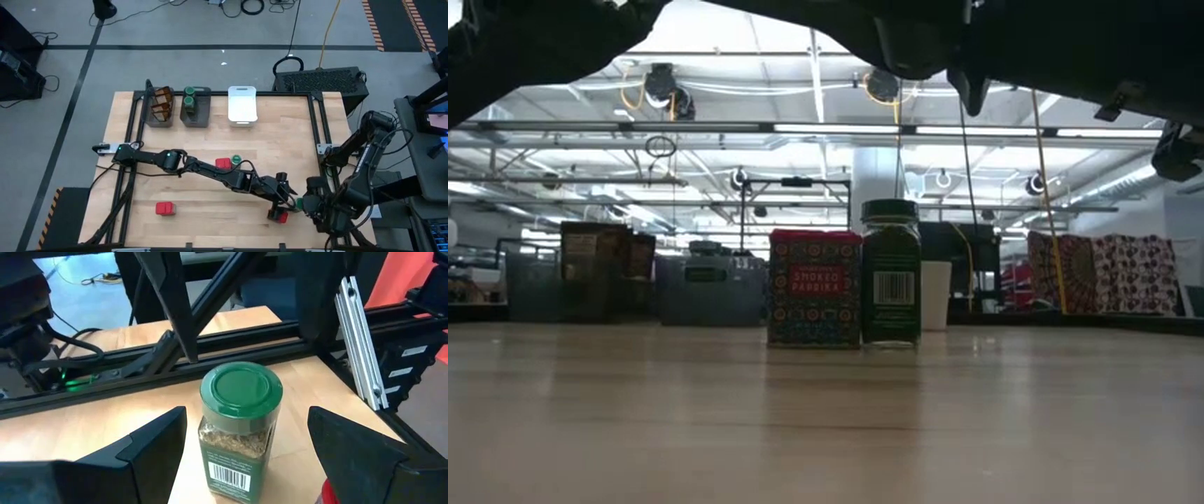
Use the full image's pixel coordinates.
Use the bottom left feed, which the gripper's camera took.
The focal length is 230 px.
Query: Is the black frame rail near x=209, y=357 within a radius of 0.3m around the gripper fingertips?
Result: yes
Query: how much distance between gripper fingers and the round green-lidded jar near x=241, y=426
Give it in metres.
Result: about 0.005m
